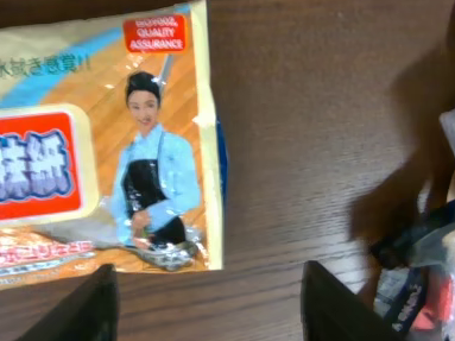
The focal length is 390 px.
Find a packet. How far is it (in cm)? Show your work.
Location: (25, 157)
Edges: (5, 28), (30, 283)
Size in the image = sqrt((30 - 5)^2 + (283 - 28)^2) = 256 px
Physical size: about 11.3 cm
Depth = focal length * physical size / size in the image = 390 * 11.3 / 256 = 17.2 cm
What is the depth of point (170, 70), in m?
0.17
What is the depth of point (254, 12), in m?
0.21
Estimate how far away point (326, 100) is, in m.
0.23
